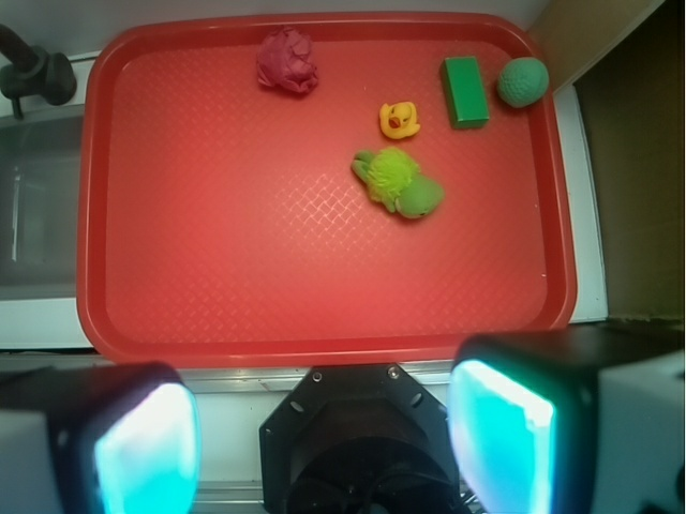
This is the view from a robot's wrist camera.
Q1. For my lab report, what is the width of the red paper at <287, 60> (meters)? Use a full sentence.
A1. The breadth of the red paper at <287, 60> is about 0.048 meters.

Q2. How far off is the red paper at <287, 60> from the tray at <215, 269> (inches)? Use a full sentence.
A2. The segment joining the tray at <215, 269> and the red paper at <287, 60> has a length of 7.4 inches.

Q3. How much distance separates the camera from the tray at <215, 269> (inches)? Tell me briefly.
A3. The depth of the tray at <215, 269> is 11.7 inches.

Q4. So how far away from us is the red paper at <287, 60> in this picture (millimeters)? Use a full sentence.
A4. The range from the camera to the red paper at <287, 60> is 297 millimeters.

